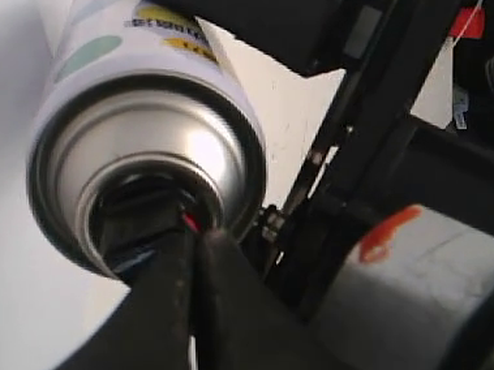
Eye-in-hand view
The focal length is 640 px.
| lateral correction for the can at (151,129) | Left. |
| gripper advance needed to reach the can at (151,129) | 2.8 centimeters. |
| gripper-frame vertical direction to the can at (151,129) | Up. |
